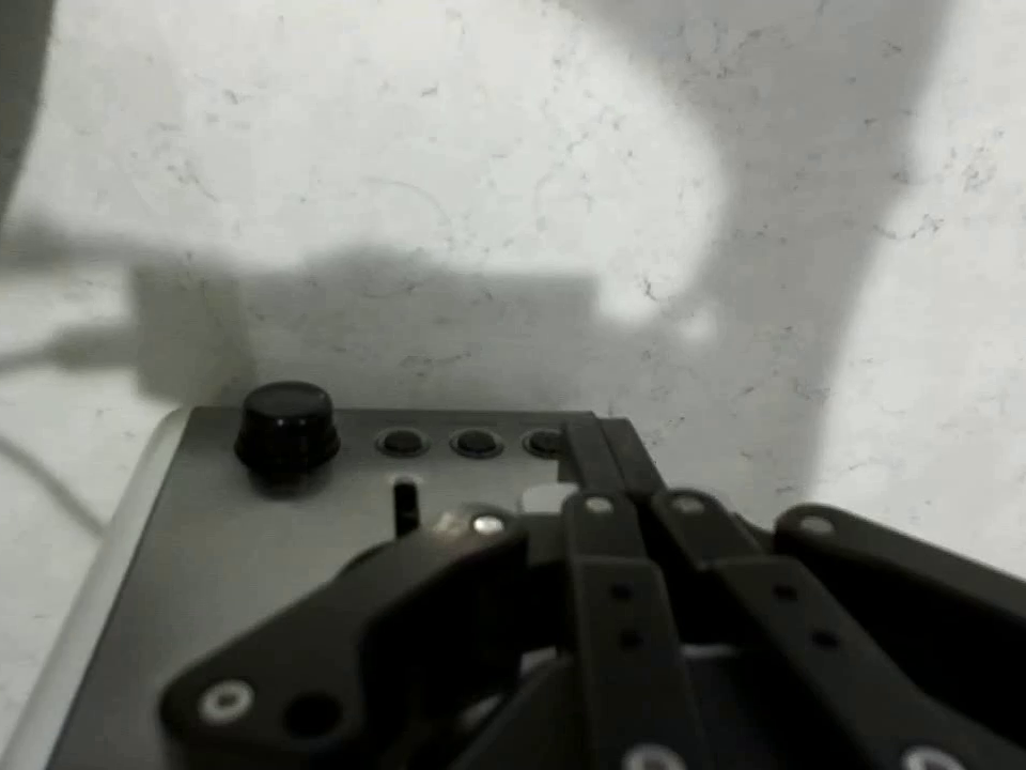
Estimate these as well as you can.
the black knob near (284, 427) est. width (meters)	0.03
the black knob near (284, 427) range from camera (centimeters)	21
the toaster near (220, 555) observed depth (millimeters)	187
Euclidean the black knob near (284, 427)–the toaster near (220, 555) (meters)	0.04
